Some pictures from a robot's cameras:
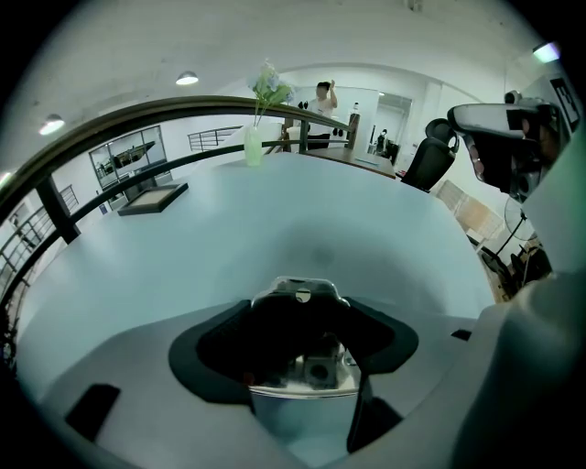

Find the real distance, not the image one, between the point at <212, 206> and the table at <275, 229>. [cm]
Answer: 13.0 cm.
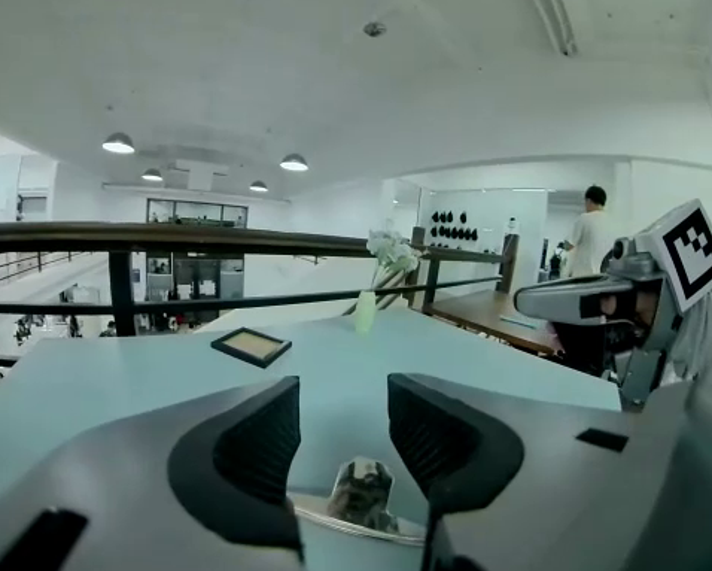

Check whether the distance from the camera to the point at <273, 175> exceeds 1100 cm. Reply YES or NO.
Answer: NO.
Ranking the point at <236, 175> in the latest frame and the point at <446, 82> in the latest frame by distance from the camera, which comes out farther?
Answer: The point at <236, 175> in the latest frame.
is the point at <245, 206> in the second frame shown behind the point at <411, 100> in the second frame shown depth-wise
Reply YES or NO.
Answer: YES.
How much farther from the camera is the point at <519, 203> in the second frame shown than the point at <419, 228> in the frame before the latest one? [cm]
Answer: 339.3 cm.
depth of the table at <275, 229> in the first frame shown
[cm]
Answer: 17.9 cm.
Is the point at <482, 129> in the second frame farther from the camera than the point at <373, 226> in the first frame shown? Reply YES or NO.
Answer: YES.
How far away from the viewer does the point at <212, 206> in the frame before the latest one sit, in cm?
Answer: 21.9 cm.
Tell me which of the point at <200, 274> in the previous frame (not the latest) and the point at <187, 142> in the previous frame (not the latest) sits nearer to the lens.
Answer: The point at <200, 274> in the previous frame (not the latest).
